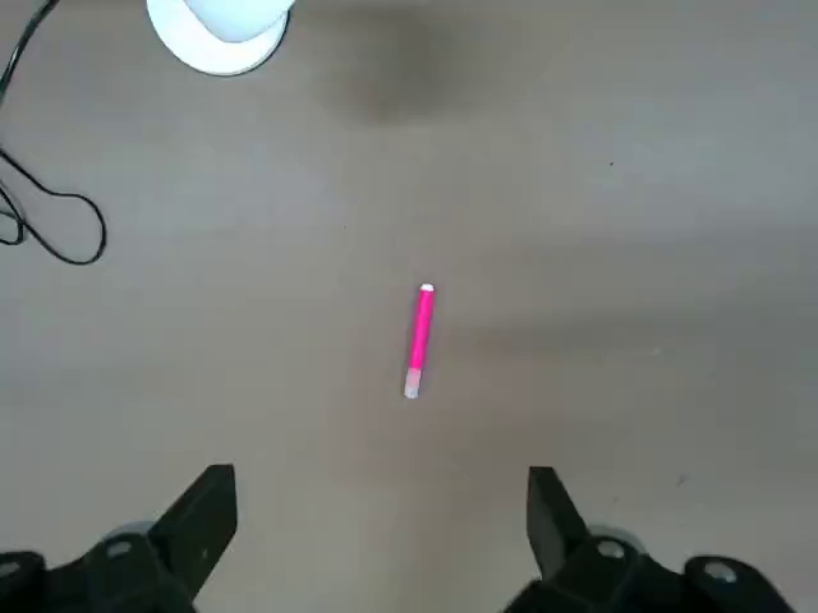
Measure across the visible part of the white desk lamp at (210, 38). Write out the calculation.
Real size ≈ 12.0 cm
Edge pixels: (161, 38), (281, 38)
Size in pixels = 281 - 161 = 120 px
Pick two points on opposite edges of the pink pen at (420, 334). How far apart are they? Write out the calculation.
Real size ≈ 13.3 cm
Edge pixels: (411, 397), (428, 283)
Size in pixels = sqrt((428 - 411)^2 + (397 - 283)^2) = 115 px
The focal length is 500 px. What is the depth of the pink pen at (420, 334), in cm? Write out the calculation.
Distance from the camera = focal length * real size / size in pixels = 500 * 13.3 / 115 = 57.8 cm
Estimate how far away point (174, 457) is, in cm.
59.1
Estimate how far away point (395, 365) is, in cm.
57.6
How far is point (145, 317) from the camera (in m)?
0.560
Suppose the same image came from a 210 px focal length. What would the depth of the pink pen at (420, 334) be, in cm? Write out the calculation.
Distance from the camera = focal length * real size / size in pixels = 210 * 13.3 / 115 = 24.3 cm
